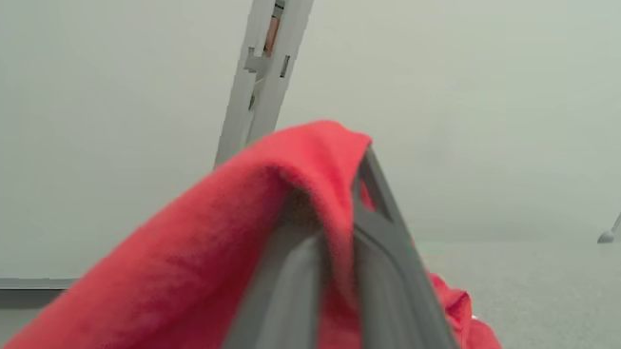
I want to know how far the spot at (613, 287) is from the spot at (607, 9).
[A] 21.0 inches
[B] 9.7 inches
[A] 21.0 inches
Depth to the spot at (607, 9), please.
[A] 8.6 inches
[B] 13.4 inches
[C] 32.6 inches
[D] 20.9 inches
[C] 32.6 inches
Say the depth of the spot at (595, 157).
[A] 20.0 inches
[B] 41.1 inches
[B] 41.1 inches
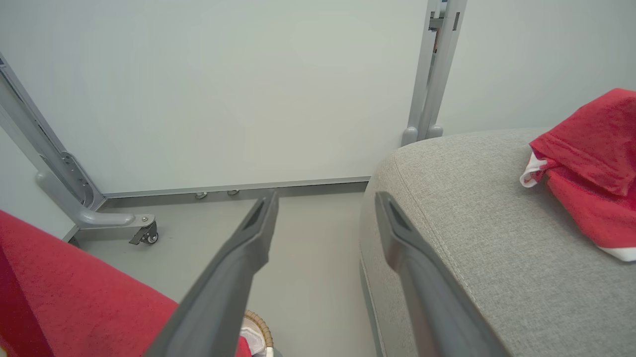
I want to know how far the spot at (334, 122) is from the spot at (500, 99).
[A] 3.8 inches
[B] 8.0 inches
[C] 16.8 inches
[C] 16.8 inches
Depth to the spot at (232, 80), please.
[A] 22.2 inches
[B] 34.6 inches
[A] 22.2 inches
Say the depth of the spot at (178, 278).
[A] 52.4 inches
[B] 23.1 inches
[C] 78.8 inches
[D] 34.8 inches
[B] 23.1 inches
